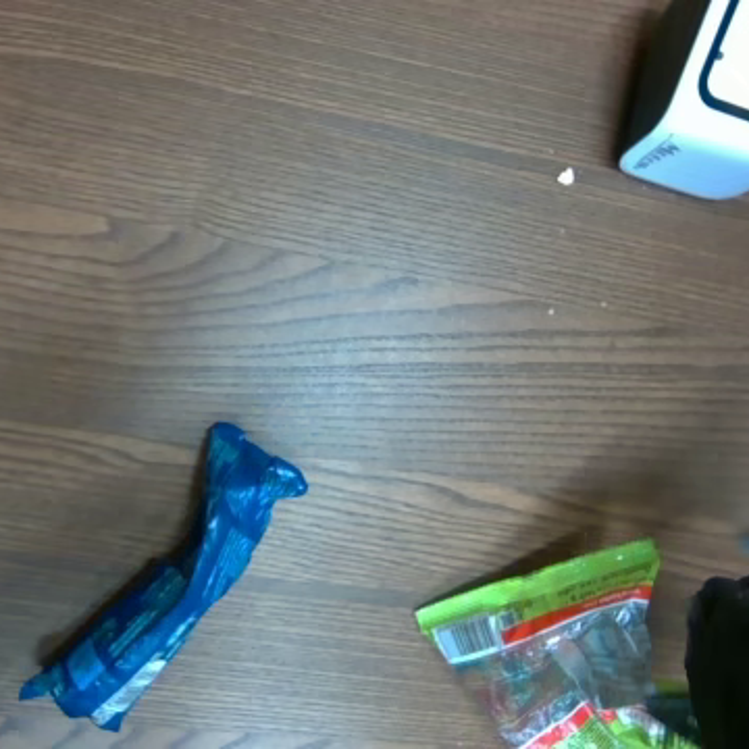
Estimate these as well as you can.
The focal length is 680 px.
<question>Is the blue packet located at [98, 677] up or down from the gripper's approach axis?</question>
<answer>Down</answer>
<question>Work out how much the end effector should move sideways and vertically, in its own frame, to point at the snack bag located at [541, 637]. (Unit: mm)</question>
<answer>Right 134mm and down 253mm</answer>
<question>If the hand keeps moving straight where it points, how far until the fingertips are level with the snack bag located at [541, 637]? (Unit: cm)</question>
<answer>23.0cm</answer>
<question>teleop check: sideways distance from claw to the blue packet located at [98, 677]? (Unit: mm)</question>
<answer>Left 114mm</answer>
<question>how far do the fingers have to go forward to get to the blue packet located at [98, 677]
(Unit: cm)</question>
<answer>16.8cm</answer>
